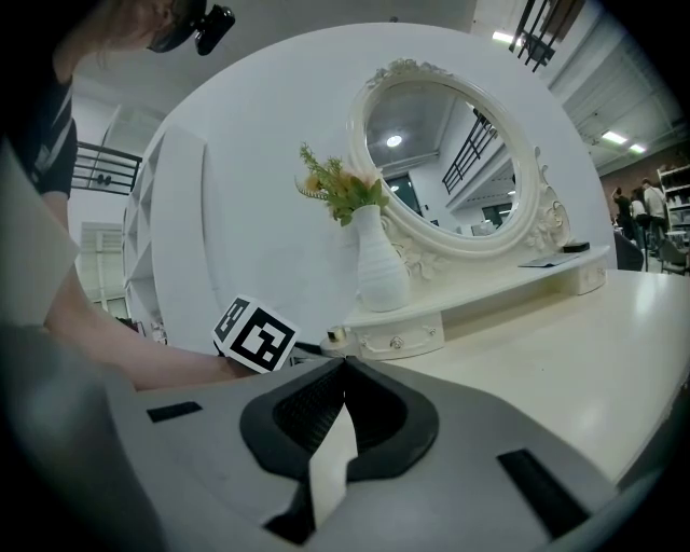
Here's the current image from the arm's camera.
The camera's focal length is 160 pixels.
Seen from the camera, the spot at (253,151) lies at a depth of 20.1 in.
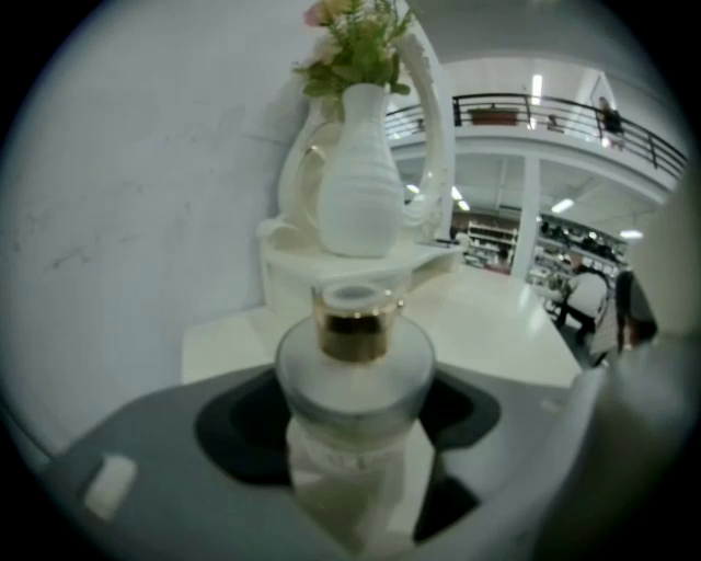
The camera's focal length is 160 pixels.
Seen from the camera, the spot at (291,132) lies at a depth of 7.8 in.
